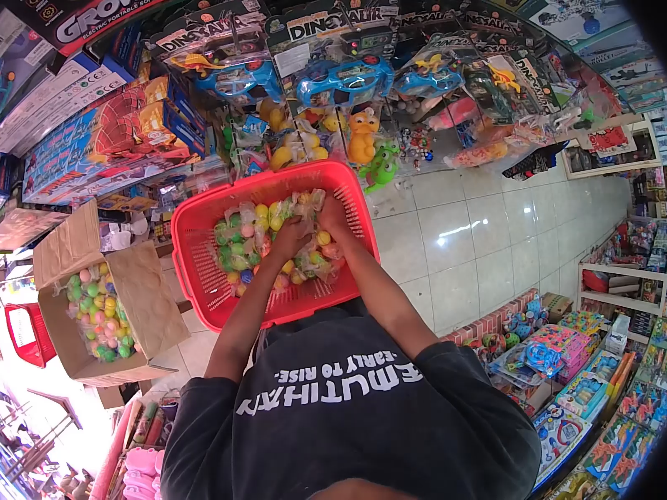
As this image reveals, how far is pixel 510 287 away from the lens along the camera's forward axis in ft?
5.286

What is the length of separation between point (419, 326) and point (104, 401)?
5.452ft

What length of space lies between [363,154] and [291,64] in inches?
19.40

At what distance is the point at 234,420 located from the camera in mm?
212

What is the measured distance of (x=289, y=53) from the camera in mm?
268

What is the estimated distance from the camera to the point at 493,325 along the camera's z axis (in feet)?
4.995

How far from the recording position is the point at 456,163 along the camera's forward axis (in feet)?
3.510

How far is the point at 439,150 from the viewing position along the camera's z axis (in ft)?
4.547

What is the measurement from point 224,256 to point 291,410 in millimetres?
505

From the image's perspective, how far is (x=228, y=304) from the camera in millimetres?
579

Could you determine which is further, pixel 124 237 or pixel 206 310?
pixel 124 237

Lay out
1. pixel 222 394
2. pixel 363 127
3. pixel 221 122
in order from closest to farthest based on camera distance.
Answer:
pixel 222 394 → pixel 221 122 → pixel 363 127

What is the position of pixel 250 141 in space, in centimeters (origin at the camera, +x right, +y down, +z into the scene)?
(-22.0, -29.3, 62.3)

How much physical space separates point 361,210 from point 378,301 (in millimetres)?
188

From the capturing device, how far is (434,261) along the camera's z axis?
146.5 cm

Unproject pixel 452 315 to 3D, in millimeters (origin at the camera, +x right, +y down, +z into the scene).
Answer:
(796, 429, 1535)

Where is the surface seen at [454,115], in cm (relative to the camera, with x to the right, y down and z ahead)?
(55.5, -59.7, 94.2)

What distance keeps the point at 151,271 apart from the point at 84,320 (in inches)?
17.54

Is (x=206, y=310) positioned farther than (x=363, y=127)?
No

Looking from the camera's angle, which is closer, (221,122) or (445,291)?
(221,122)

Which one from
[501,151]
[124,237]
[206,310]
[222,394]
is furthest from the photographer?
[124,237]

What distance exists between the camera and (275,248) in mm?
560

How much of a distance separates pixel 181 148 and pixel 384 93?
1.202 feet
